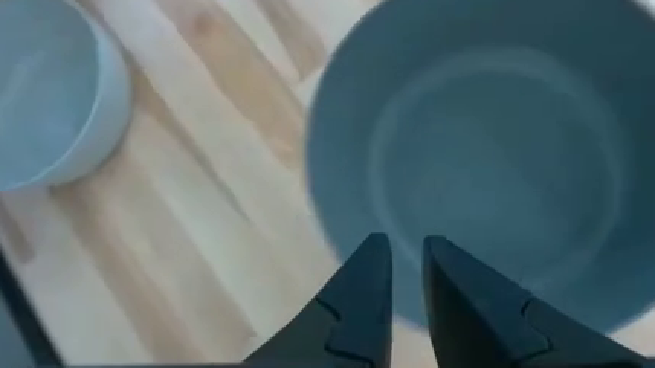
Is the surface at (304, 220) further away from the camera than the surface at (475, 63)?
a. No
b. Yes
=> b
is the surface at (623, 81) behind the surface at (159, 34) depth-wise
a. Yes
b. No
=> b
Is the surface at (365, 277) or the surface at (510, 103) the nearer one?
a. the surface at (510, 103)
b. the surface at (365, 277)
=> b
Say the depth of the surface at (272, 274).
a. 37.2 cm
b. 79.5 cm
c. 17.4 cm
d. 8.1 cm
=> a
distance the surface at (365, 277) and the surface at (475, 63)
a. 9.2 cm
b. 13.2 cm
c. 19.0 cm
d. 27.3 cm
=> c
Could you tell me how far apart the surface at (159, 34) and the surface at (510, 103) really are?
a. 69.2 cm
b. 31.6 cm
=> b
